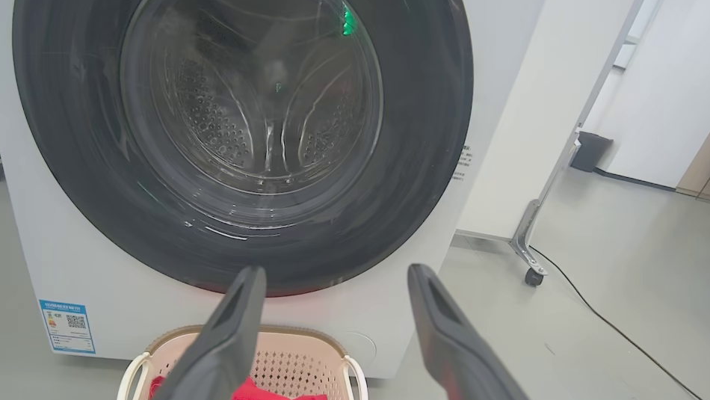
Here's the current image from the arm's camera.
From the camera's point of view, is the door at (433, 137) or pixel (116, 315) farther away?
pixel (116, 315)
What's nearer the camera in this picture, pixel (239, 176) or pixel (258, 13)?
pixel (258, 13)
How far does pixel (54, 89) lie from the point of view of this shot? [metres]
0.352 m
Length of the straight line joining the door at (433, 137) and pixel (116, 315)? [metres]
0.502 m
Along the viewing direction, how far away is pixel (80, 236)? [metres]
0.448 m
Guess how far pixel (176, 102) is from the lens. [metres]
0.434 m
From where this photo was taken, how far away is pixel (88, 304)? [metres]
0.487 m
